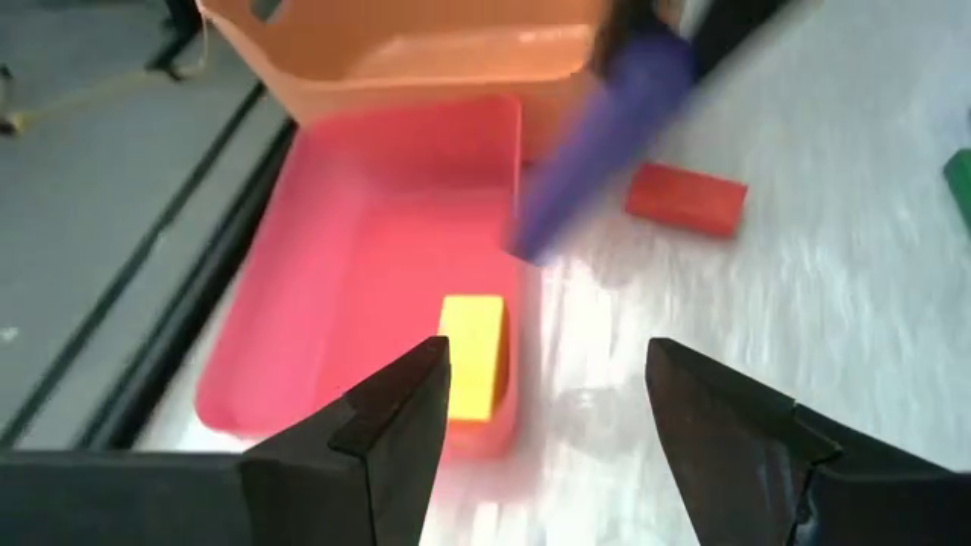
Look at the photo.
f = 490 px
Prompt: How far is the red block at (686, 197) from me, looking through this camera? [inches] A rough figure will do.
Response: 11 inches

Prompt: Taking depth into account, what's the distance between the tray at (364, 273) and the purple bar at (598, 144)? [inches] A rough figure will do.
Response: 8 inches

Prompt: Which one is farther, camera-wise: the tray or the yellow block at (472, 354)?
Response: the tray

